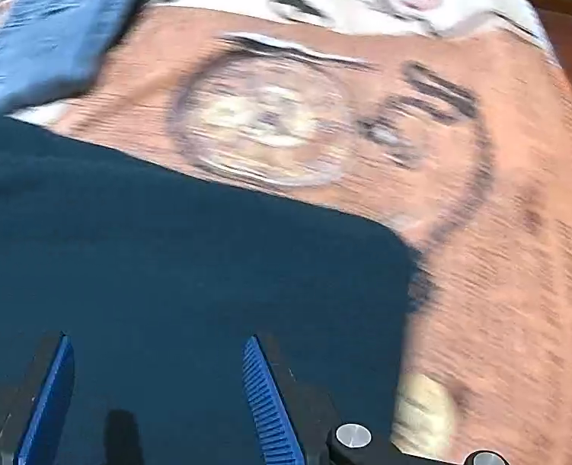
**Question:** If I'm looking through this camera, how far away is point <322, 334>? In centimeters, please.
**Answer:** Its depth is about 17.9 cm.

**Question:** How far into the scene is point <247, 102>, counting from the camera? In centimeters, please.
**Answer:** Roughly 31.9 cm.

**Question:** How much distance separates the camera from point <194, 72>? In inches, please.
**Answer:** Its depth is about 12.8 in.

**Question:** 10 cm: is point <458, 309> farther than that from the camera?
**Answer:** yes

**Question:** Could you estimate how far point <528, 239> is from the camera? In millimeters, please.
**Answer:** 252 mm or so.

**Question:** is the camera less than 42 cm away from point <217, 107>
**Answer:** yes

